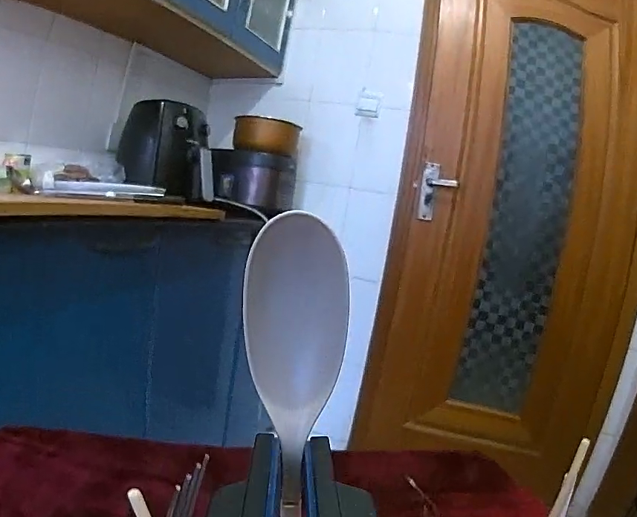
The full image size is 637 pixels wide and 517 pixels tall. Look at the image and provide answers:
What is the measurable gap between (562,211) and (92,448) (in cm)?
137.4

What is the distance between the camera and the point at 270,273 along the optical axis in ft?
0.382

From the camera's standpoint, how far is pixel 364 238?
60.34 inches

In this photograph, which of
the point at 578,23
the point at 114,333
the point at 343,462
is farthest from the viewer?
the point at 578,23

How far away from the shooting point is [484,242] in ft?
4.387

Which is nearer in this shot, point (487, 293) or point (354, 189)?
point (487, 293)

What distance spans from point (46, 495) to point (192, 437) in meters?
0.877

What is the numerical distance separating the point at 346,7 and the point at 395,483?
160.2cm

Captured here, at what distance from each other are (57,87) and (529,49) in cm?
140.3

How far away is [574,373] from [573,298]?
0.241 meters

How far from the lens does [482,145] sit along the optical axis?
1.319 metres

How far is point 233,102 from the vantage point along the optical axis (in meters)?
1.680

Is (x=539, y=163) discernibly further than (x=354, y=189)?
No

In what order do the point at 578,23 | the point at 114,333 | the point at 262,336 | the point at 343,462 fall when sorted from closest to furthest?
the point at 262,336 → the point at 343,462 → the point at 114,333 → the point at 578,23

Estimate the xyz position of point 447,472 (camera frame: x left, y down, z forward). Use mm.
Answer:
(-141, 223, 439)

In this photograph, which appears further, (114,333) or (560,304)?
(560,304)

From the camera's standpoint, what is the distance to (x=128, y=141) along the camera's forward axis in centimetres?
113.1

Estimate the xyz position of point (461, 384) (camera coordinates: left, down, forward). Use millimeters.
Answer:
(-462, 392, 1384)

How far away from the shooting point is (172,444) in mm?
398

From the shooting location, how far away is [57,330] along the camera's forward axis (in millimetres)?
645

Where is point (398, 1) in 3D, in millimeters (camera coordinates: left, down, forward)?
(-290, -929, 1446)

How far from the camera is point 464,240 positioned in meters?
1.348

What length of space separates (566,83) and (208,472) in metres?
1.474
